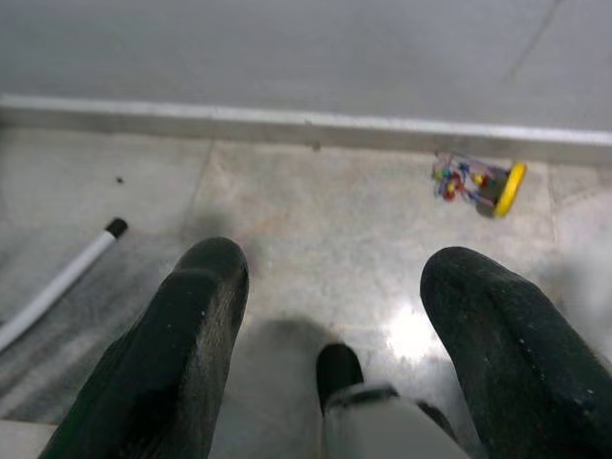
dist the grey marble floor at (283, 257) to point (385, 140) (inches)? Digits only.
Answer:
9.7
